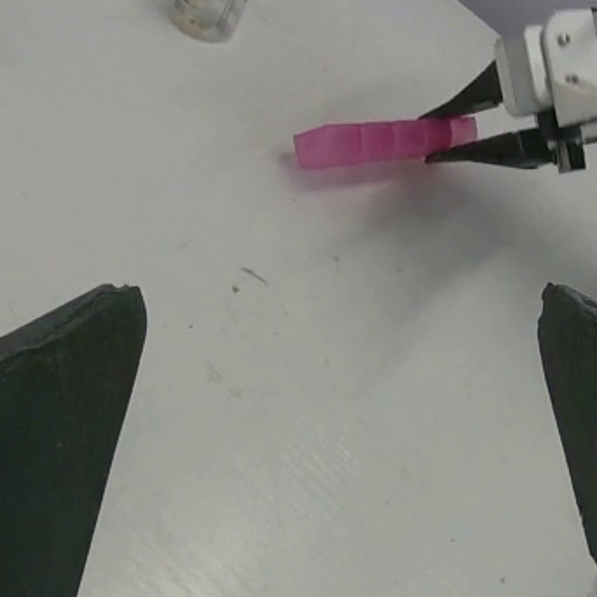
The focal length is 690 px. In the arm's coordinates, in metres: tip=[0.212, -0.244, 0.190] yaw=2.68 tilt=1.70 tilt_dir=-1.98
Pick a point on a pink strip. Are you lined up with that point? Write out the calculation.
Pink strip: pixel (332, 145)
Spot straight below the gripper: (145, 571)
Offset right in the picture ≈ 0.055 m
Offset up in the picture ≈ 0.249 m
Picture right, in the arm's axes = (cos(yaw), sin(yaw)) = (cos(2.68), sin(2.68)) = (-0.895, 0.445)
Picture up, in the arm's axes = (-sin(yaw), cos(yaw)) = (-0.445, -0.895)
Move = offset right × picture right + offset up × picture up = 0.055 × (-0.895, 0.445) + 0.249 × (-0.445, -0.895) = (-0.160, -0.198) m
New position = tip + move = (0.212, -0.244) + (-0.160, -0.198) = (0.052, -0.442) m
Length of the move = √((-0.160)² + (-0.198)²) = 0.255 m
Lined up (within 0.02 m)? 0.255 ≥ 0.02, so no
